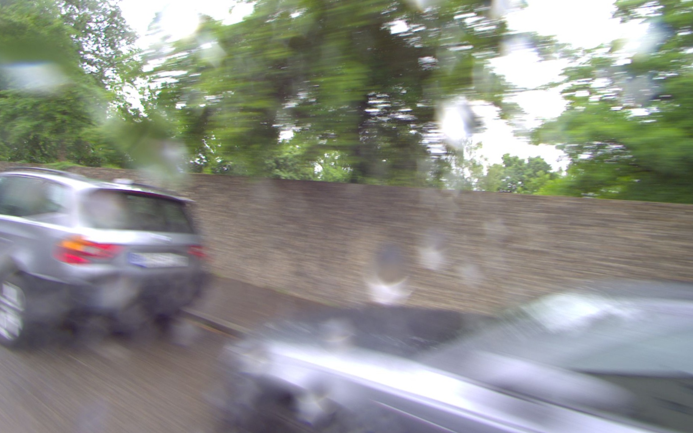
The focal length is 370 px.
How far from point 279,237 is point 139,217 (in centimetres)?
374

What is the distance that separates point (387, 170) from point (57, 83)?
12.9 m

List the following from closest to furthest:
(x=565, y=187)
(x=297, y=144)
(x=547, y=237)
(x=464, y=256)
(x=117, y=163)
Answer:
(x=547, y=237), (x=464, y=256), (x=297, y=144), (x=565, y=187), (x=117, y=163)

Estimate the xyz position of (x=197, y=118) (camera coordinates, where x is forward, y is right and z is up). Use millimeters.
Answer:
(8378, -3340, 2106)

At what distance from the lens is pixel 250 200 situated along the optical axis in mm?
7922

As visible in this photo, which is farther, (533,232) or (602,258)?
(533,232)

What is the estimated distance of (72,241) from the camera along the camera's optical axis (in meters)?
3.20

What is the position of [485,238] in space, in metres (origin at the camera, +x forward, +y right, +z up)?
(5.45, 2.02, -0.31)

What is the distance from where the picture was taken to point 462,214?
5673 mm

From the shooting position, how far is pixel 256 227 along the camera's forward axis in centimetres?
770

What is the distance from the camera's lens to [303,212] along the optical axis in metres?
7.16

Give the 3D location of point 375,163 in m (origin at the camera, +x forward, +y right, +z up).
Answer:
(8.87, 0.67, 1.20)

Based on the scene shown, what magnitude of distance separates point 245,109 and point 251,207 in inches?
142

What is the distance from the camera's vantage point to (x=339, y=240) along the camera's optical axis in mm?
6660

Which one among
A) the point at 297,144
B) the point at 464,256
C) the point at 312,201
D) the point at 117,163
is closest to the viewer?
the point at 464,256

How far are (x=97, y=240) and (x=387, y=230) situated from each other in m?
4.12

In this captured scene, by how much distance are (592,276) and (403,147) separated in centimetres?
476

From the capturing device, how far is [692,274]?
433 centimetres

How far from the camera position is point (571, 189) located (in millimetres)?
11999

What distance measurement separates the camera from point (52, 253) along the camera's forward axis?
3161 millimetres

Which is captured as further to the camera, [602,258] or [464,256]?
[464,256]

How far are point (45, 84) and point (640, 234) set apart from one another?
16.9 metres

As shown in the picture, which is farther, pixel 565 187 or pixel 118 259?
pixel 565 187
